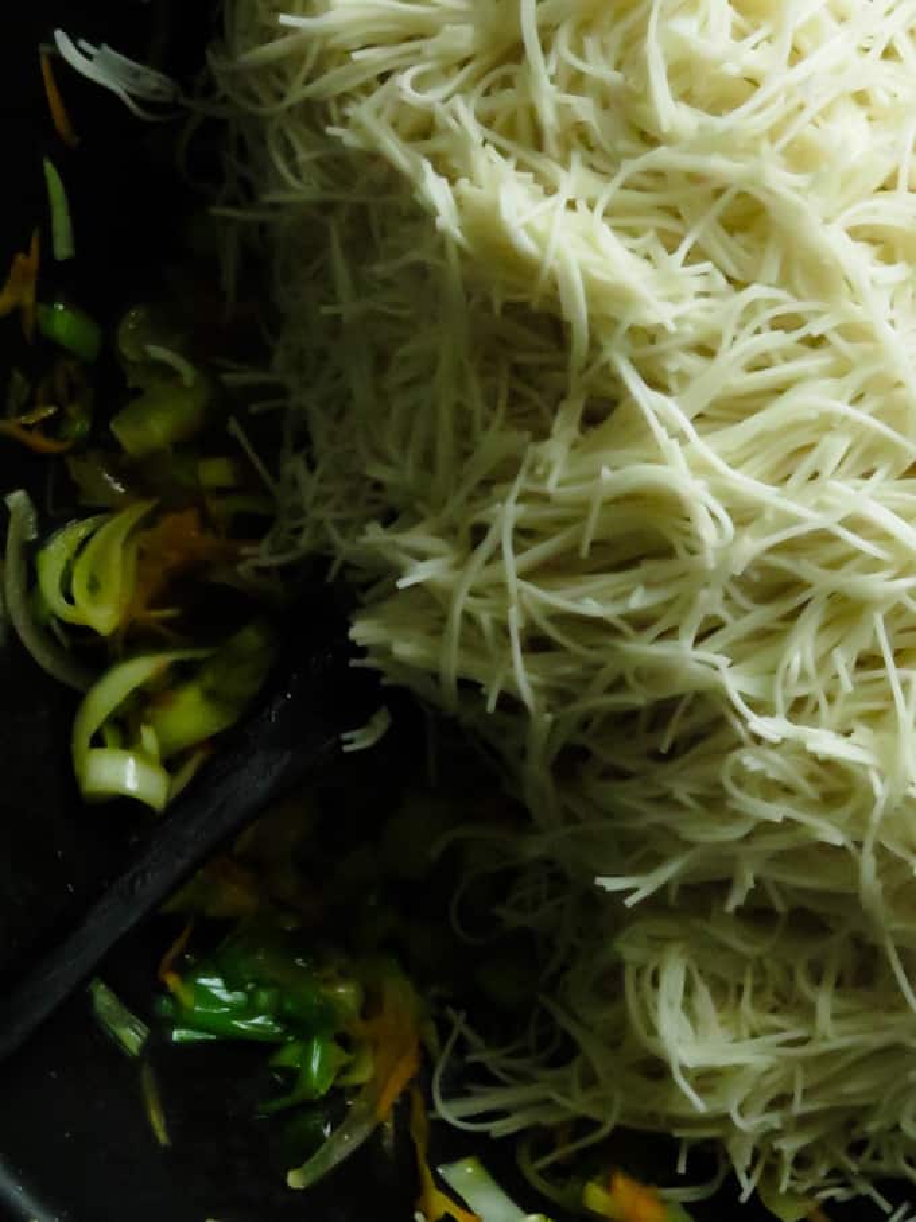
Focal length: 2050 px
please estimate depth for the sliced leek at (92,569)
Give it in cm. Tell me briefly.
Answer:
About 36.7 cm.
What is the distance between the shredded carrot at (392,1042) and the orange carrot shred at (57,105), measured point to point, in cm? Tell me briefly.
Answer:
That's roughly 17.7 cm.
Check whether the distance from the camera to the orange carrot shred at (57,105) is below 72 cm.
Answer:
Yes
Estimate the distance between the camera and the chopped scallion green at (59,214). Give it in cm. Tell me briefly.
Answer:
36.4 cm from the camera.
